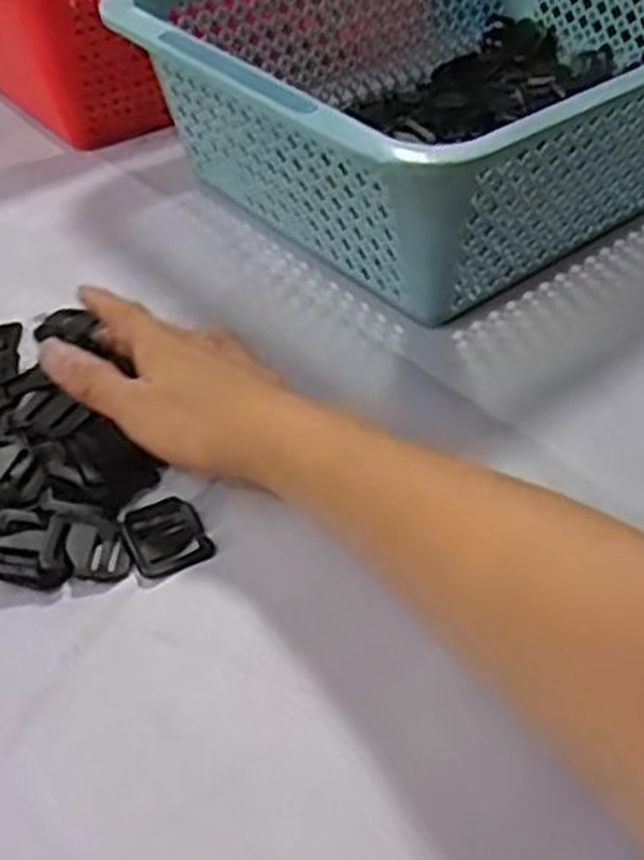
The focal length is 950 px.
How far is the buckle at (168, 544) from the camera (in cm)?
39.7
